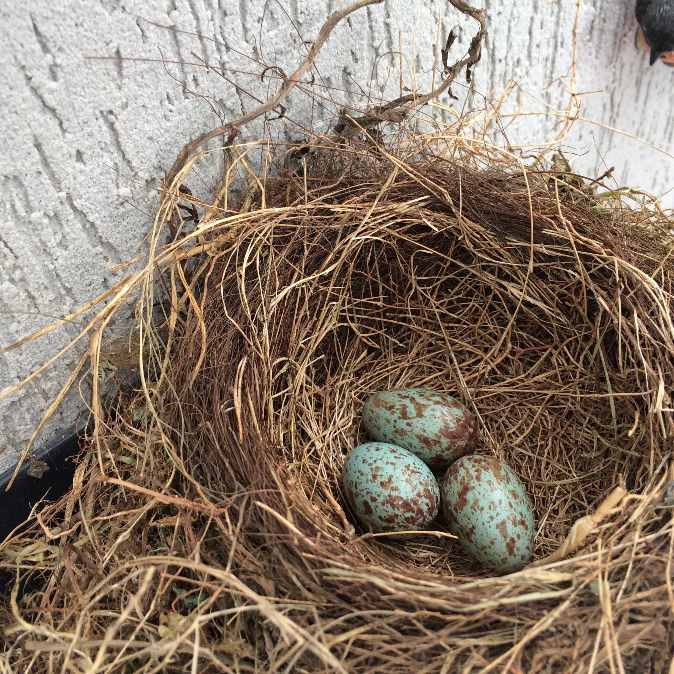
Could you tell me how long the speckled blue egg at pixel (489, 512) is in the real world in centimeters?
Maybe 2.7 cm.
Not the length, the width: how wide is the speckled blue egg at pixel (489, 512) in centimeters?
About 1.8 cm across.
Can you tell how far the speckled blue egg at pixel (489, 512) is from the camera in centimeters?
Its depth is about 15.0 cm.
